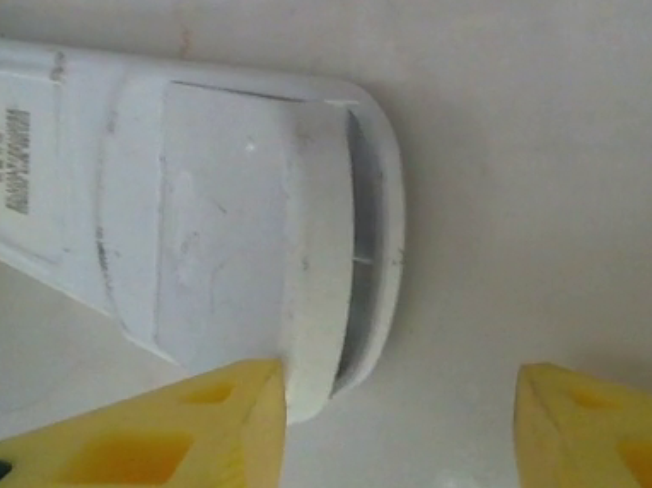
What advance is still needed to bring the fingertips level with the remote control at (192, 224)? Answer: 27 millimeters
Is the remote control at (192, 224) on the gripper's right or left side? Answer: Left
